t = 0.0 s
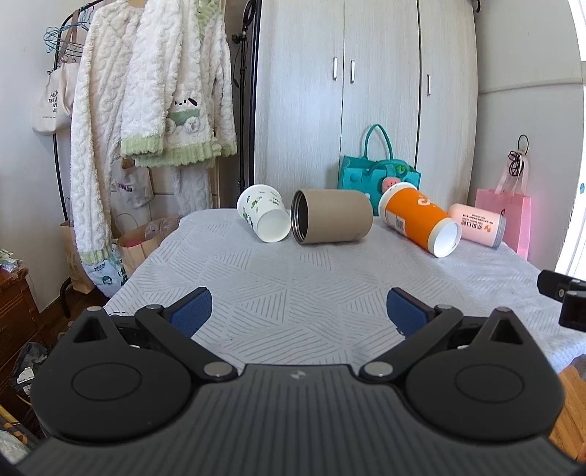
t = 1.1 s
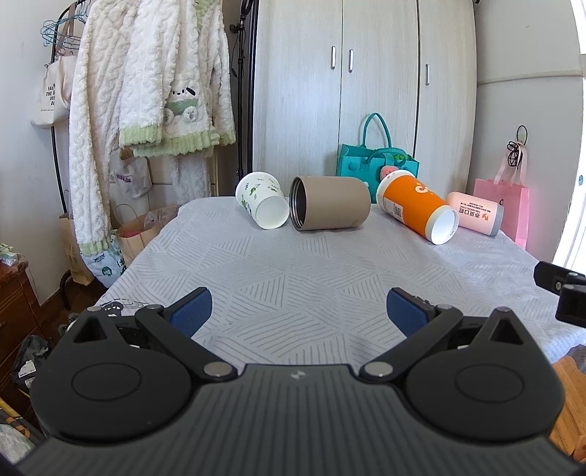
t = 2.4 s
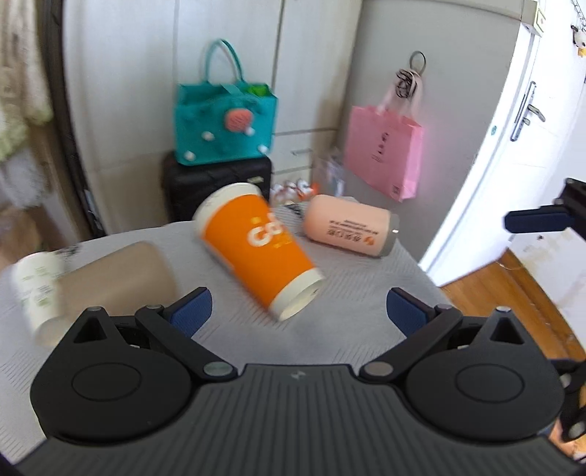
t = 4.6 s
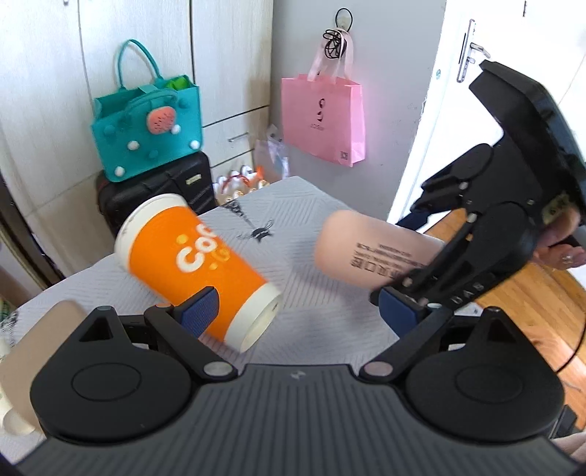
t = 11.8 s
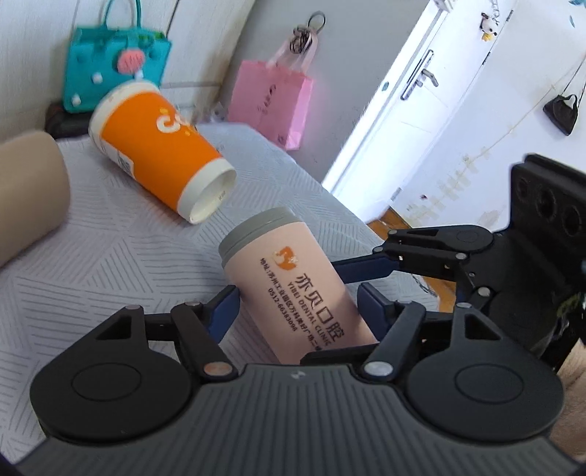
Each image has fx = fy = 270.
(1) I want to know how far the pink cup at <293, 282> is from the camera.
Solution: About 5 in from the camera.
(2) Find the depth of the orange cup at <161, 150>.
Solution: 7 in.
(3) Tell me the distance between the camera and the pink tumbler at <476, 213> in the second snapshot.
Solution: Around 16 in.
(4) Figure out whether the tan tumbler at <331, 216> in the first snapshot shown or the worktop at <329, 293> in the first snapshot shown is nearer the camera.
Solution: Should be the worktop.
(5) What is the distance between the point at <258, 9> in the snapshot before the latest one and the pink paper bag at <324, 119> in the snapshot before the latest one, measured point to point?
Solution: Estimated: 20 in.
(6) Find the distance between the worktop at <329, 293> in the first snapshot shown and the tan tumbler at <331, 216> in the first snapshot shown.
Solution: Best guess: 5 in.
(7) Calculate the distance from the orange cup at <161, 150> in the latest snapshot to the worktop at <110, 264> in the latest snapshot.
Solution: Best guess: 4 in.
